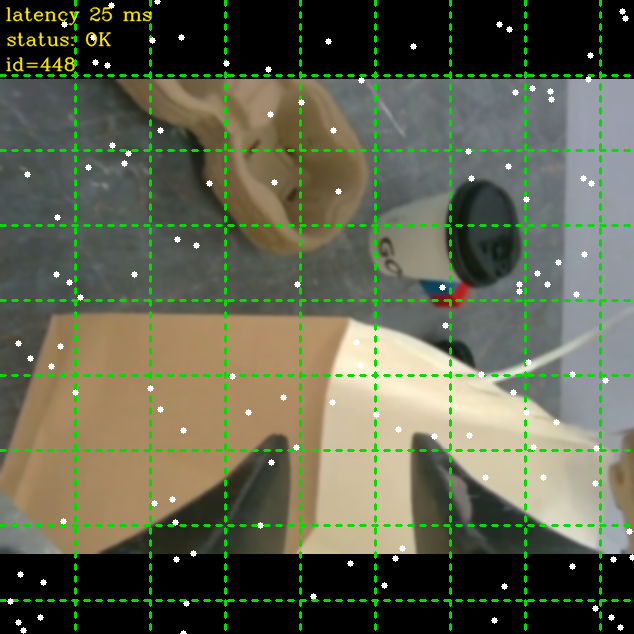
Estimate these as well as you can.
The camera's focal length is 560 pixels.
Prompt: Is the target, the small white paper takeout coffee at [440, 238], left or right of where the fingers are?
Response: Right.

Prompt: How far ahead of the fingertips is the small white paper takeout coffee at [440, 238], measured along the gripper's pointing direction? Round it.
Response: Approximately 12 in.

